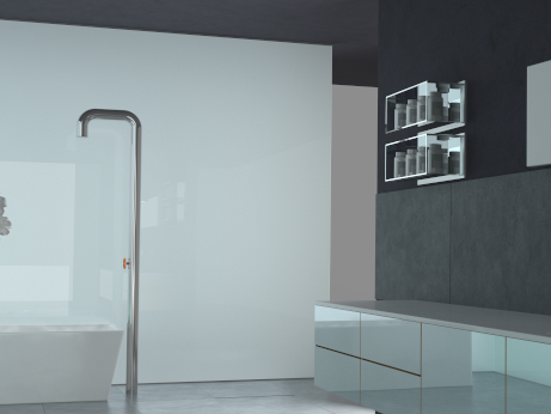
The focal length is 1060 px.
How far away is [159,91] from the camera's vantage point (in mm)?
11602

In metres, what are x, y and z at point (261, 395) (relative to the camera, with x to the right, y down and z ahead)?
(-0.14, 1.85, 10.49)

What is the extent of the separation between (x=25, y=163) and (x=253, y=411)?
3.71m

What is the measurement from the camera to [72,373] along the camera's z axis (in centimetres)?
1010

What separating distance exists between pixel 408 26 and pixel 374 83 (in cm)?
724

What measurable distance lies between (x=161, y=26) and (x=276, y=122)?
1623 millimetres

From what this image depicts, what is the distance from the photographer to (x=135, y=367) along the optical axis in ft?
35.0

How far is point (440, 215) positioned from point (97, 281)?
17.8 feet

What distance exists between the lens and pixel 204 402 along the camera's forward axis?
10.0 metres

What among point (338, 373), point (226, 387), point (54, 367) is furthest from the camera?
point (226, 387)

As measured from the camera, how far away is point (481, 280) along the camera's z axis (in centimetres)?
624

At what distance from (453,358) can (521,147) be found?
151 centimetres

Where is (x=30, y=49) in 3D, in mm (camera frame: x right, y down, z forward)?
(-2519, -1628, 11288)

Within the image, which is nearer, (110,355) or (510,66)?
(510,66)

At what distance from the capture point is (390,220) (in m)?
7.76

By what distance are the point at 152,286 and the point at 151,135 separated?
5.29 feet

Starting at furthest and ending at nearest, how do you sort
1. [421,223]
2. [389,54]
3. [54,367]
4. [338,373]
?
[54,367]
[389,54]
[421,223]
[338,373]

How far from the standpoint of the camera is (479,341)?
4.60 m

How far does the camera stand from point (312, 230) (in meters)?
12.0

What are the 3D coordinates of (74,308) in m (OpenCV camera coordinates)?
(-2.07, 1.05, 11.29)

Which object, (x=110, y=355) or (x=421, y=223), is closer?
(x=421, y=223)

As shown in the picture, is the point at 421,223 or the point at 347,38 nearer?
the point at 421,223

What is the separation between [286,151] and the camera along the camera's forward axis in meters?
11.9
